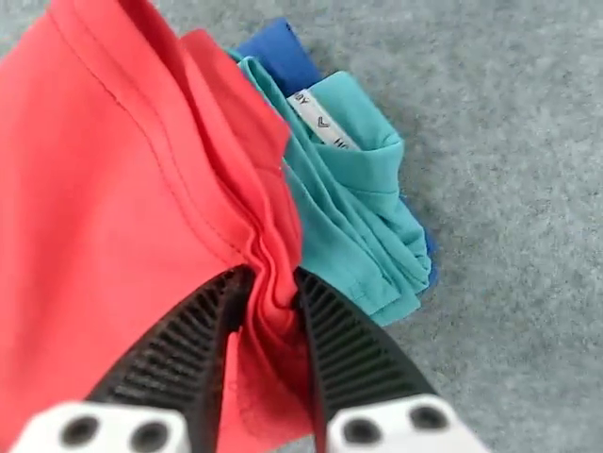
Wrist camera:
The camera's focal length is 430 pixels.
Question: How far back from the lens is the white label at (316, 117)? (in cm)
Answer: Estimated at 19.7 cm.

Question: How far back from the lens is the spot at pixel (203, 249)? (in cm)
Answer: Roughly 14.7 cm from the viewpoint.

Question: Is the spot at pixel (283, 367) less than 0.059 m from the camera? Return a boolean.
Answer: False

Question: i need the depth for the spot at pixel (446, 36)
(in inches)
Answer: 9.2 in or so.

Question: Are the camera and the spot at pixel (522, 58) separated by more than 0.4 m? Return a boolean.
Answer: False

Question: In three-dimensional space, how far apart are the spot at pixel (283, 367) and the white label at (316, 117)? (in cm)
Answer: Approximately 11.7 cm.

